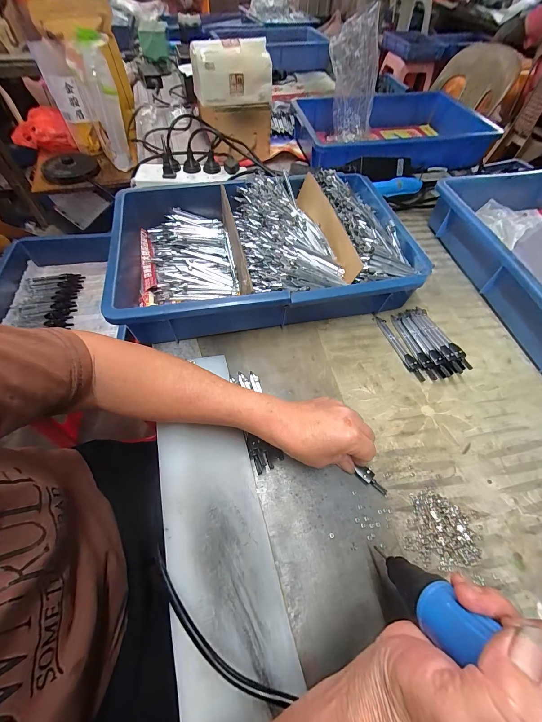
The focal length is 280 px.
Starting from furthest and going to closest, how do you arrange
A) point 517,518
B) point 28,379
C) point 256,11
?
point 256,11 → point 517,518 → point 28,379

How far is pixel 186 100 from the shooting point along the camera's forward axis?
81.8cm

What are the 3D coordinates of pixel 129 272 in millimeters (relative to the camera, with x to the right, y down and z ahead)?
(-226, -141, 442)

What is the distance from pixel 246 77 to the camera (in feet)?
1.777

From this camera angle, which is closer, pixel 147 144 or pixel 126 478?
pixel 126 478

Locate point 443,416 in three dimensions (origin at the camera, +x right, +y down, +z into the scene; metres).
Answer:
(0.214, 0.070, 0.346)

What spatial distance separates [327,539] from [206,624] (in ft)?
0.407

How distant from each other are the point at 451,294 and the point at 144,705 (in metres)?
0.641

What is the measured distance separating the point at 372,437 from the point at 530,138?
180.2cm

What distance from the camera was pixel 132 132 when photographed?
83.7 cm

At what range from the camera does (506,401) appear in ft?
1.172

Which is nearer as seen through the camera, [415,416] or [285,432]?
[285,432]

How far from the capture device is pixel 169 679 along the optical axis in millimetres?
294

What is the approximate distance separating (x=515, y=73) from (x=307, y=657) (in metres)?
1.342

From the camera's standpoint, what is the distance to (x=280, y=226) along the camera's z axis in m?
0.393

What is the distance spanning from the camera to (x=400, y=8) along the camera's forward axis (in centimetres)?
153.9

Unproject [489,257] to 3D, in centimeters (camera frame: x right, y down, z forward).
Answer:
(32.4, -15.4, 41.3)

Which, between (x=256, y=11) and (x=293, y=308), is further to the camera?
(x=256, y=11)

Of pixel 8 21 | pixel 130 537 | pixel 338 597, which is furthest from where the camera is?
pixel 8 21

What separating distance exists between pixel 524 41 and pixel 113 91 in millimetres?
1676

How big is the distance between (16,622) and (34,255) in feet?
2.385

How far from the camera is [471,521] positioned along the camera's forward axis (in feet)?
0.937

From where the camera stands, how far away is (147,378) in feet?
0.844
